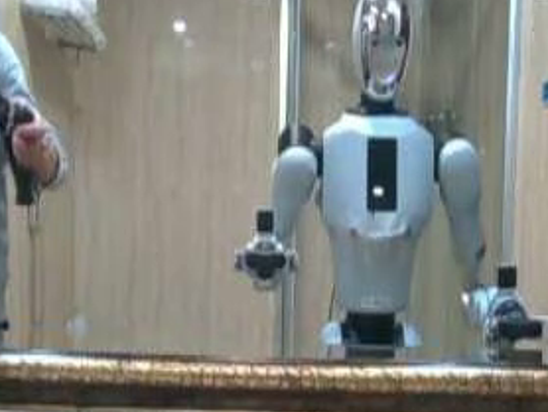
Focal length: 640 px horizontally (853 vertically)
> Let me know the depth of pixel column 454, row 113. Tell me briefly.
It's 1.68 m away.
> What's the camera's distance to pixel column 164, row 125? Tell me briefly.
About 3.26 m from the camera.
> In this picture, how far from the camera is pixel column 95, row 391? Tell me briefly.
0.55 m or so.
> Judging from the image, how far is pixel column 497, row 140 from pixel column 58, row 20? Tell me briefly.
Best guess: 1.84 m.
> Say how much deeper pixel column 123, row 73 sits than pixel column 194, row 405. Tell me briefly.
Pixel column 123, row 73 sits 2.70 m further back.
